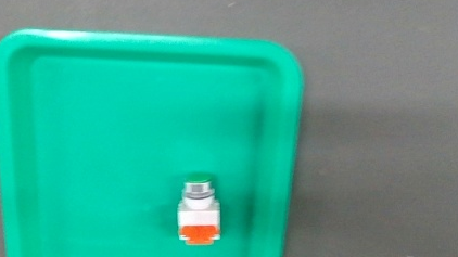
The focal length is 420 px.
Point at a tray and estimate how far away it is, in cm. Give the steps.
Location: (100, 110)
Endpoints: (0, 191), (289, 206)
Span in the image = sqrt((289 - 0)**2 + (206 - 191)**2) = 289 px
Real span ~ 26.3 cm
Distance = focal length * real span / span in the image = 420 * 26.3 / 289 = 38.2 cm
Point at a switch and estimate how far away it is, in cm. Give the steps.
Location: (200, 211)
Endpoints: (199, 181), (199, 244)
Span in the image = 244 - 181 = 63 px
Real span ~ 6.0 cm
Distance = focal length * real span / span in the image = 420 * 6.0 / 63 = 40.0 cm
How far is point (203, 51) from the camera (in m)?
0.348
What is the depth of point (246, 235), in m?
0.419
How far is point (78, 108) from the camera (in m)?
0.387
